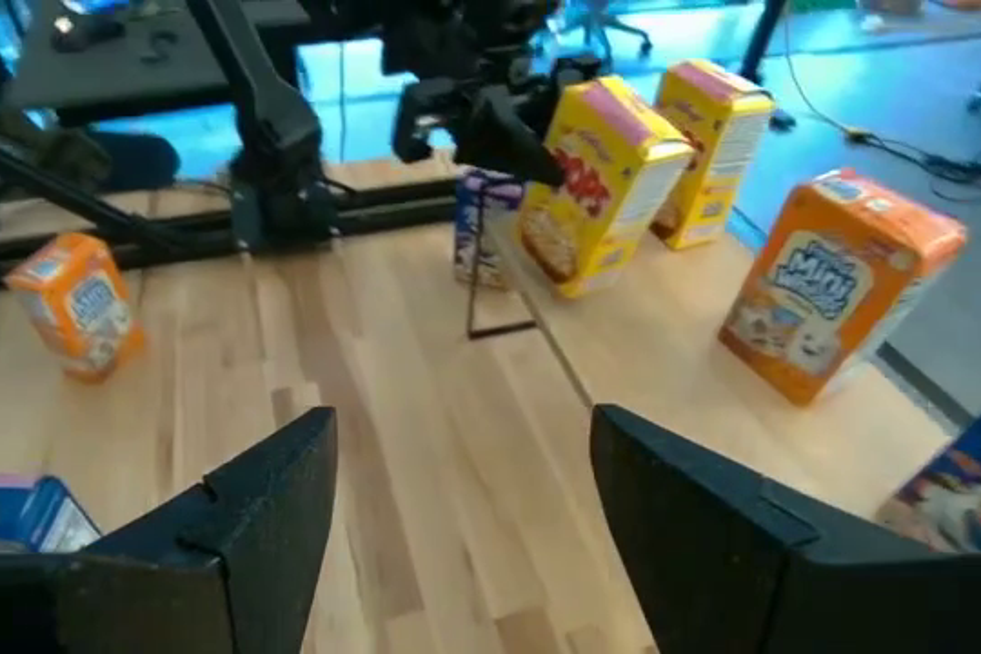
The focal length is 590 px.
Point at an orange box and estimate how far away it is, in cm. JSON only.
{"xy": [820, 282], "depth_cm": 32.7}
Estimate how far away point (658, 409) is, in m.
0.36
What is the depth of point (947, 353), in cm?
177.3
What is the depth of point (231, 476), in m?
0.08
